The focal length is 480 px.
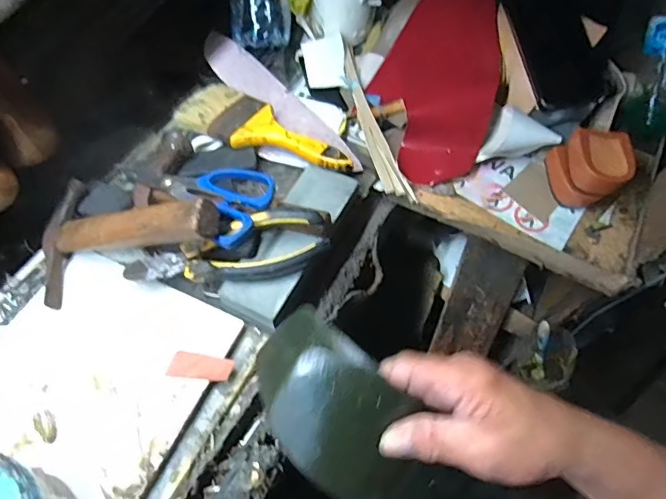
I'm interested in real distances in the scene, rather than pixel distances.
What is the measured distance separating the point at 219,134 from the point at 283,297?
0.690 ft

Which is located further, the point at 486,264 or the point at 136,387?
the point at 486,264

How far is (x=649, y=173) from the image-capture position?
23.10 inches

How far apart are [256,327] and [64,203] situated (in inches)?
9.14

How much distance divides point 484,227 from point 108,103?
0.476 m

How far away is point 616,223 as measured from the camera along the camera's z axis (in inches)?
21.56

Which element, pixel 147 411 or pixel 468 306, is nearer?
pixel 147 411

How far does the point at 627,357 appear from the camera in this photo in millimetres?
1120

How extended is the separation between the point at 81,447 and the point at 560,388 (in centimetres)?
62.1

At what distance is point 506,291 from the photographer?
2.327 feet

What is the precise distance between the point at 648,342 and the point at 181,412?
111.5 cm

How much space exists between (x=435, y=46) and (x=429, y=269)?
13.38 inches

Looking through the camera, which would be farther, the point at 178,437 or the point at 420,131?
the point at 420,131

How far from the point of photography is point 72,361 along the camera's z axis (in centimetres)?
42.2

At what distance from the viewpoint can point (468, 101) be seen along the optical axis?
0.562 metres

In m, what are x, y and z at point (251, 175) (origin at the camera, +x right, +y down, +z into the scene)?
(-0.078, -0.070, 0.450)

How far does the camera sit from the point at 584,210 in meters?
0.552

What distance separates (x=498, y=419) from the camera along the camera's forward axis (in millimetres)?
294

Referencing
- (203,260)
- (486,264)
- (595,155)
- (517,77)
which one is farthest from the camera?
(486,264)

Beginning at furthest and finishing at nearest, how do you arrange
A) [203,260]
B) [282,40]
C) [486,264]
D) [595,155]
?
[486,264] > [282,40] > [595,155] > [203,260]

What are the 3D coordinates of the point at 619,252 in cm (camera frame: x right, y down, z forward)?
(30.4, 0.3, 52.5)

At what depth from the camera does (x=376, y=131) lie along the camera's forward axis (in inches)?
22.30

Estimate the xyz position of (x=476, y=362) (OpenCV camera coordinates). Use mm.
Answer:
(89, 71, 307)
